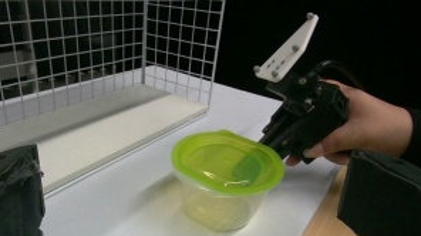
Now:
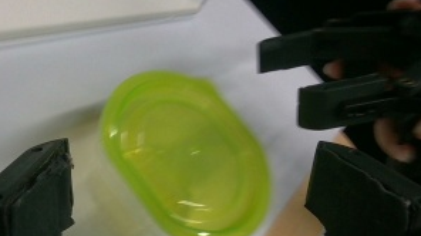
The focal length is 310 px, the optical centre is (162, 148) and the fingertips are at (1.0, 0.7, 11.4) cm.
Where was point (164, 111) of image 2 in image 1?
[204, 151]
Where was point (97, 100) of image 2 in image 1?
[167, 172]
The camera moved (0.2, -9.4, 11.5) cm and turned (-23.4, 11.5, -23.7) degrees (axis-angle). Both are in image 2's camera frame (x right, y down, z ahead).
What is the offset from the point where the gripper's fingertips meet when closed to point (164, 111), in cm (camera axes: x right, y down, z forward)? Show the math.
In image 1: (204, 151)
Lens distortion: small
Without the rotation = (204, 151) rotated by (23.4, -11.5, 23.7) degrees = (166, 27)
Parallax in y = 27 - 111 = -84 px
Pixels from centre = 27 - 148 = -121 px
Depth = (focal length × move down - pixels from centre × move ahead) / parallax = (310 × (-9.4) - (-121) × 11.5) / (-84) = (-2914 - (-1391.5)) / (-84) = -1522.5 / (-84) = 18.1 cm
Right of the camera = (x - centre x) × depth / focal length = (164 - 162) × 18.1 / 310 = 0.1 cm
Down from the camera = (y - centre y) × depth / focal length = (111 - 148) × 18.1 / 310 = -2.2 cm
Offset = (right, down, depth) - fingertips = (0.1, -2.2, 18.1) - (1.0, 0.7, 11.4) = (-0.9, -2.9, 6.7) cm
Between the fingers? no
